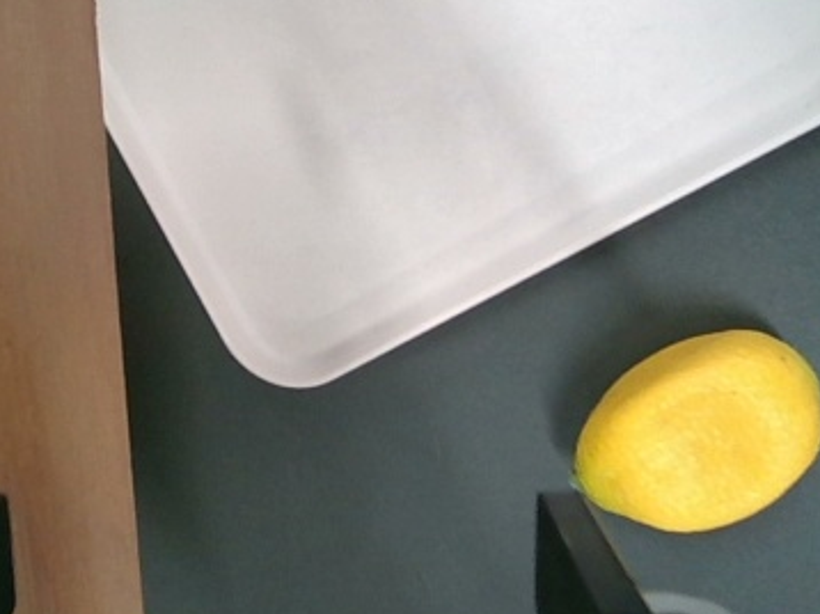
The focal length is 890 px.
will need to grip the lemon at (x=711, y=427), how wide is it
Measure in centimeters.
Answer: 7.8cm
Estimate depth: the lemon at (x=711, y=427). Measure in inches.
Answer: 11.2in
